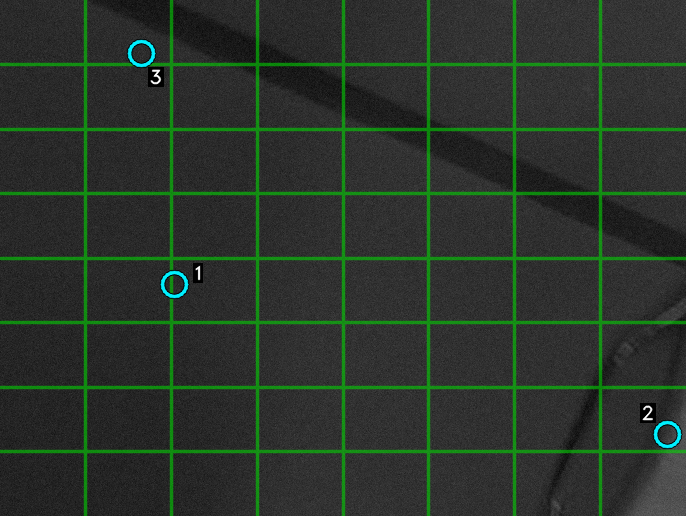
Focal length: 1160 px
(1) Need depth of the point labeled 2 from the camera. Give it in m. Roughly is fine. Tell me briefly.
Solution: 0.34 m or so.
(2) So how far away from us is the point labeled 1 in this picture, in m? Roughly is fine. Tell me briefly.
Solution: Close to 0.35 m.
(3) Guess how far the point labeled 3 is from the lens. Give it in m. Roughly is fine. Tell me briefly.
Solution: Depth: 0.34 m.
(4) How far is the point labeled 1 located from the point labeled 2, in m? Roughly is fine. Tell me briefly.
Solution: Roughly 0.15 m.
